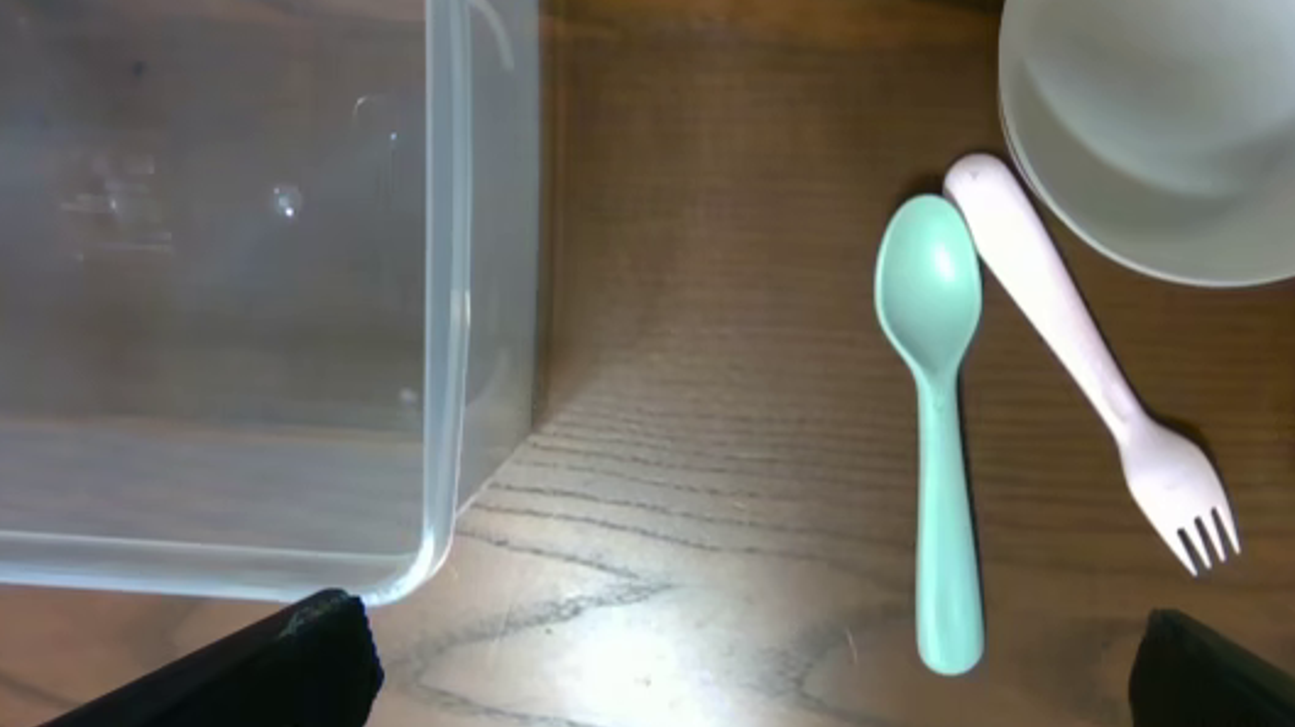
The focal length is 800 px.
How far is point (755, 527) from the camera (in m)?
0.27
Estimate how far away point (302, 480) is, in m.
0.28
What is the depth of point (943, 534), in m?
0.27
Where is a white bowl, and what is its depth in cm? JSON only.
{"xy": [1239, 86], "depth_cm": 24.1}
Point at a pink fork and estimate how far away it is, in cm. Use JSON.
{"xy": [1093, 356], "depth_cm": 25.5}
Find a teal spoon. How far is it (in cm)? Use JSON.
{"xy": [938, 432], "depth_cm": 26.2}
